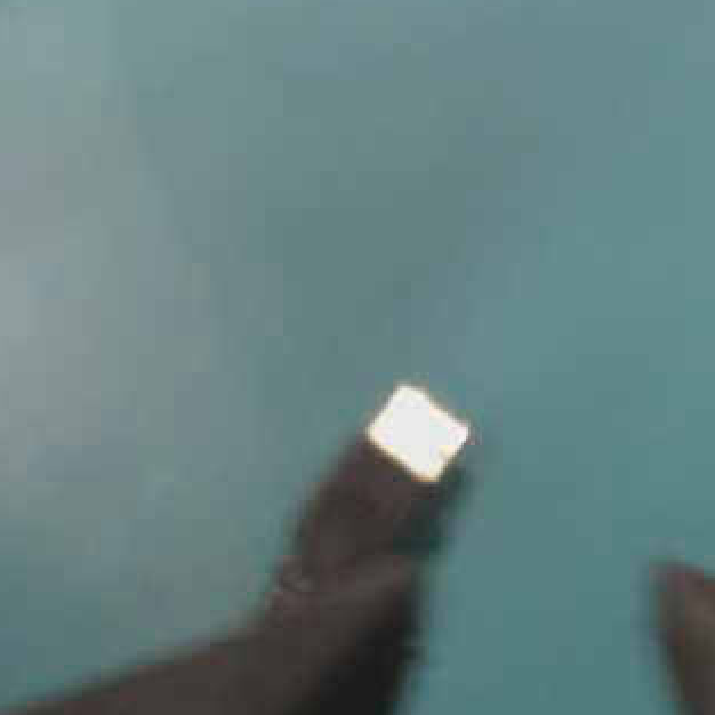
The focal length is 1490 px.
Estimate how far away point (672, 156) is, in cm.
28.1
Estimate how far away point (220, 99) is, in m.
0.263
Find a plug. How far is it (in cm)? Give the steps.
Pixel: (419, 428)
Opposite edges: (325, 482), (413, 544)
Size in pixels = √((413 - 325)² + (544 - 482)²) = 108 px
Real size ≈ 1.6 cm
Distance from the camera = focal length × real size / size in pixels = 1490 × 1.6 / 108 = 22.1 cm
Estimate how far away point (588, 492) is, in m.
0.245
